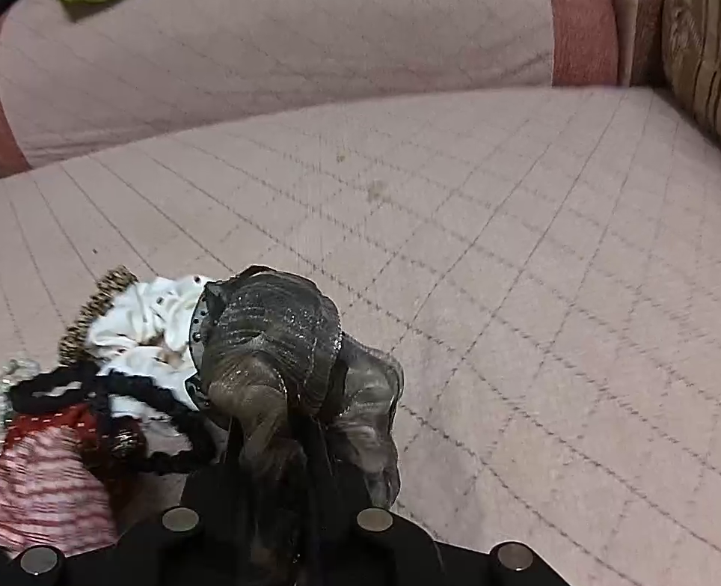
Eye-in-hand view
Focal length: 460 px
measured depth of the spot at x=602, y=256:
0.25 m
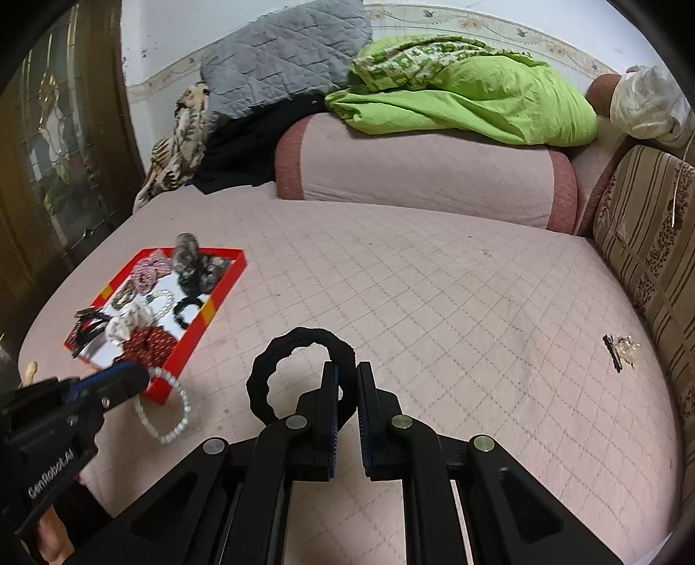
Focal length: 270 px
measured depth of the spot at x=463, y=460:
0.06 m
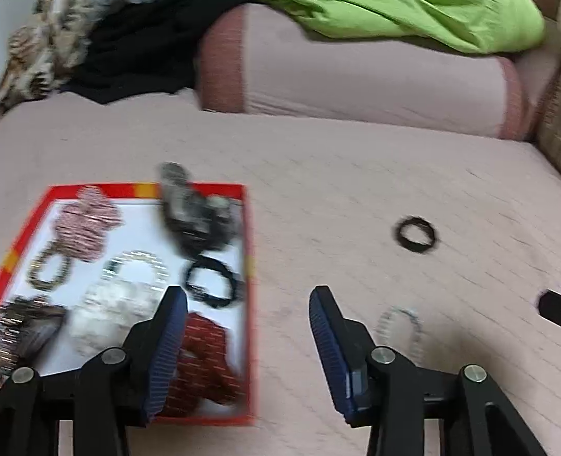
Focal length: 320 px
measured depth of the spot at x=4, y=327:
0.17 m
